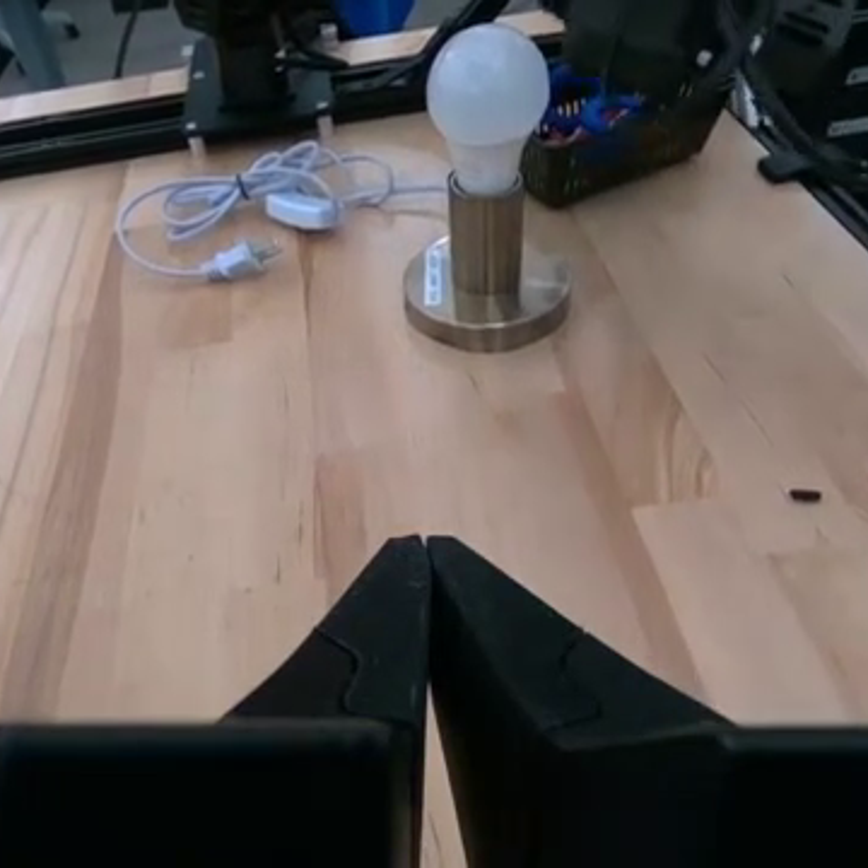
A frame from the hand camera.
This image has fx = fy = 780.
Q1. What distance lies between the white bulb and the tips of the gripper?
A1. 32.1 cm

